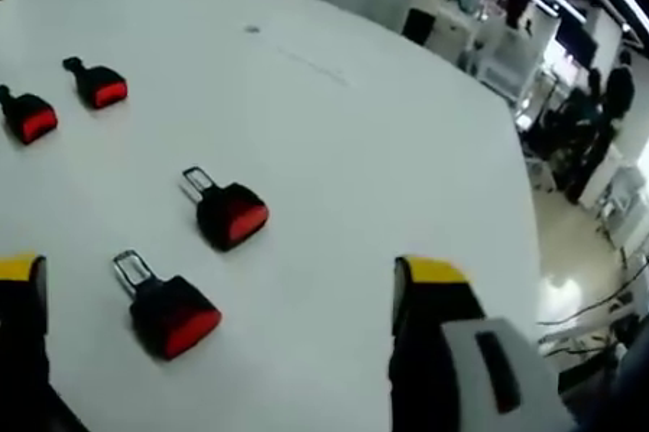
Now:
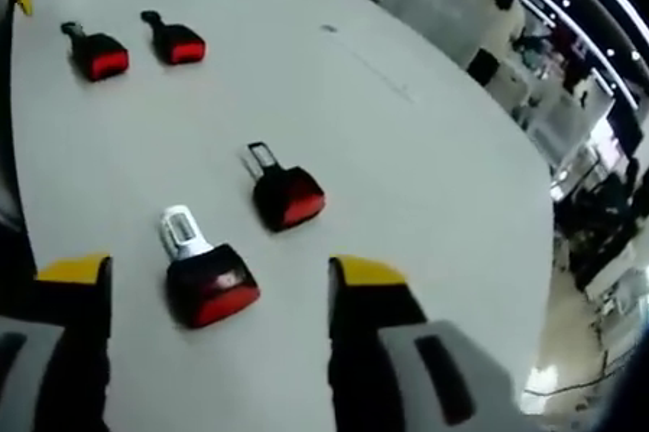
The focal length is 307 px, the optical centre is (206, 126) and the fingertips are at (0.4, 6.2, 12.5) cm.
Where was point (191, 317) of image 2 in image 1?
[162, 349]
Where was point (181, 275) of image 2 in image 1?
[144, 312]
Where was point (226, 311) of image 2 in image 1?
[193, 338]
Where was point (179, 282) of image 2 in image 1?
[144, 319]
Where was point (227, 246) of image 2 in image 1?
[179, 277]
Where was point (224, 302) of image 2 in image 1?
[190, 330]
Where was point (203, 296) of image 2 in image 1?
[168, 329]
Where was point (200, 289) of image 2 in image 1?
[164, 322]
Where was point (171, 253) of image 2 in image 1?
[130, 294]
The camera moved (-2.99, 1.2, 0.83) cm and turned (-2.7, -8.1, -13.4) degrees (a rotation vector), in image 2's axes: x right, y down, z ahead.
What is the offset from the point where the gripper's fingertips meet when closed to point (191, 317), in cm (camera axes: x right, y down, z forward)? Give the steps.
Same point in image 1: (162, 349)
Lens distortion: too large to triangulate
Estimated depth ≈ 16.6 cm
Right of the camera ≈ -0.9 cm
Down from the camera ≈ 12.0 cm
Offset = (right, down, depth) - fingertips = (-0.9, 12.0, 16.6) - (0.4, 6.2, 12.5) = (-1.3, 5.8, 4.1) cm
Between the fingers? no
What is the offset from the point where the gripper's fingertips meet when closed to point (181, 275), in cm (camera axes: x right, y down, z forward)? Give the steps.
Same point in image 1: (144, 312)
Lens distortion: too large to triangulate
Estimated depth ≈ 17.7 cm
Right of the camera ≈ -1.6 cm
Down from the camera ≈ 9.4 cm
Offset = (right, down, depth) - fingertips = (-1.6, 9.4, 17.7) - (0.4, 6.2, 12.5) = (-2.0, 3.2, 5.2) cm
Between the fingers? no
